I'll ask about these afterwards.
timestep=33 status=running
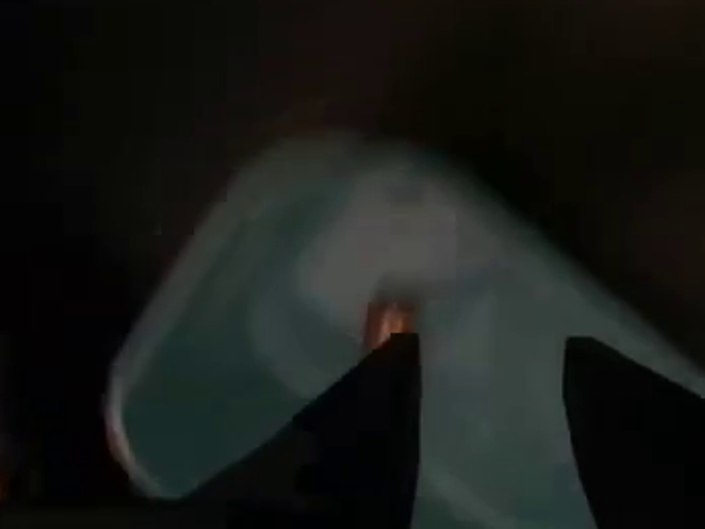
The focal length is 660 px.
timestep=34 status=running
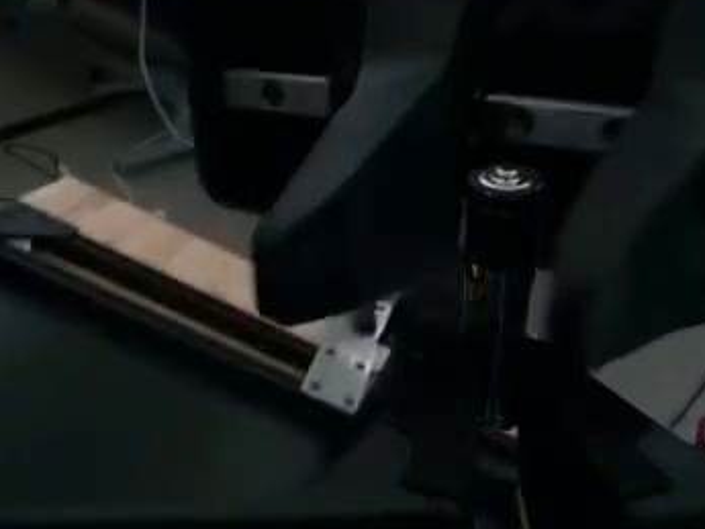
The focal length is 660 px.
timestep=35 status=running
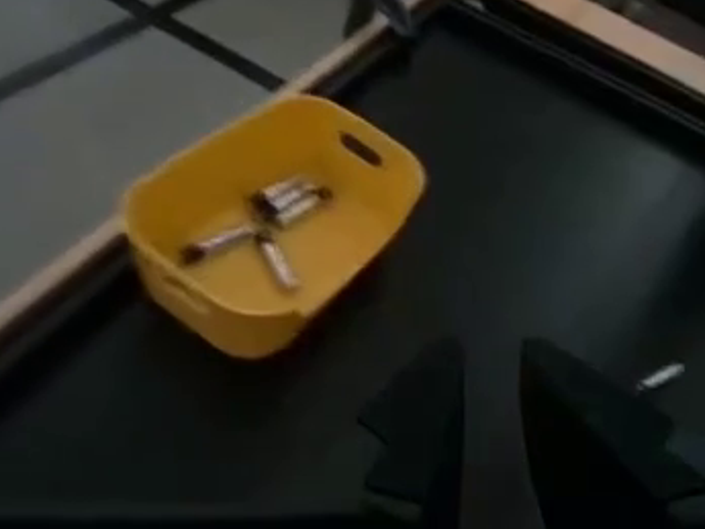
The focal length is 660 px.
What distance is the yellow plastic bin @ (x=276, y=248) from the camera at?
0.398 m
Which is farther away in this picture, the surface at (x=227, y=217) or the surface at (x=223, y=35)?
the surface at (x=223, y=35)
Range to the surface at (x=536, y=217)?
0.470 m
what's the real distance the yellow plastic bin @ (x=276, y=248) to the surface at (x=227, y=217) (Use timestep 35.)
0.037 m
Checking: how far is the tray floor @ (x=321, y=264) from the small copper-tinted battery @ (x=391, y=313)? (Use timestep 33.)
0.027 m
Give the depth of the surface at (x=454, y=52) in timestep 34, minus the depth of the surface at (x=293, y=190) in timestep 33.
-0.093 m
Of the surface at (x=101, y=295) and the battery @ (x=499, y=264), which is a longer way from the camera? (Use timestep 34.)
the surface at (x=101, y=295)
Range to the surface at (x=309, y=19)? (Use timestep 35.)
2.090 m
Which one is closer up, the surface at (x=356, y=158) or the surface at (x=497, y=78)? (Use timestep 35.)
the surface at (x=356, y=158)
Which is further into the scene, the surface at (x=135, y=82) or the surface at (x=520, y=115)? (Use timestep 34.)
the surface at (x=135, y=82)
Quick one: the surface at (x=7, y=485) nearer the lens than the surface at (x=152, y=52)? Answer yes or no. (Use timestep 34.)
yes
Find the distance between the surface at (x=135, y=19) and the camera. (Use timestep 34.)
3.191 m
